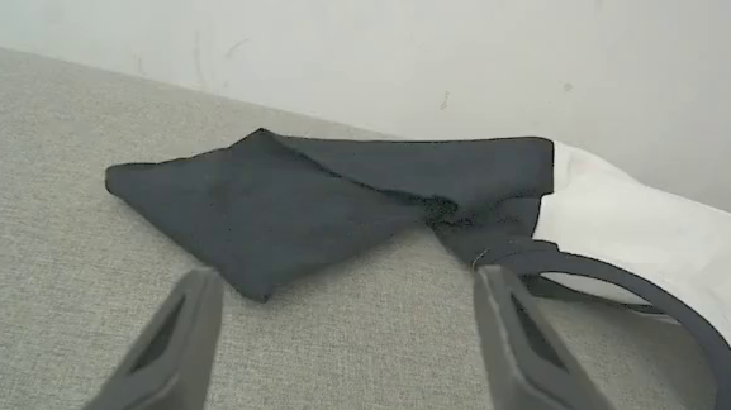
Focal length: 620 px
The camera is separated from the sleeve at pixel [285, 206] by 339 mm.
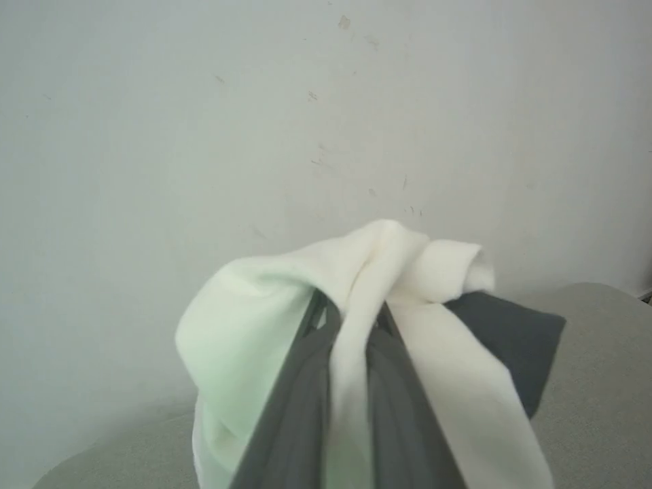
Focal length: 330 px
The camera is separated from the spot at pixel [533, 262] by 709 mm.
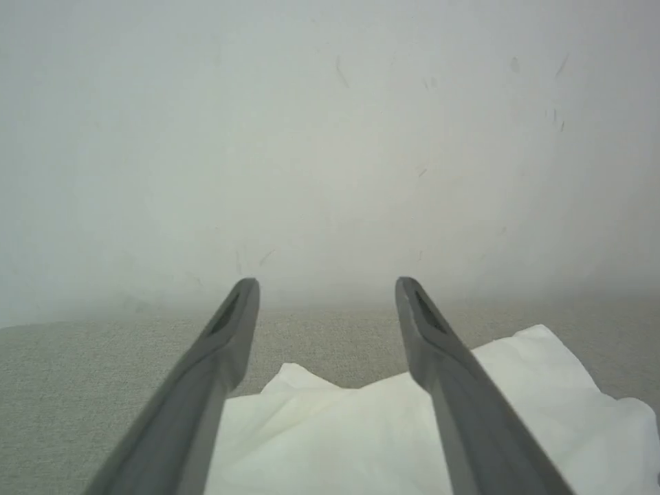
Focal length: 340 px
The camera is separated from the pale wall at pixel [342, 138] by 390 mm.
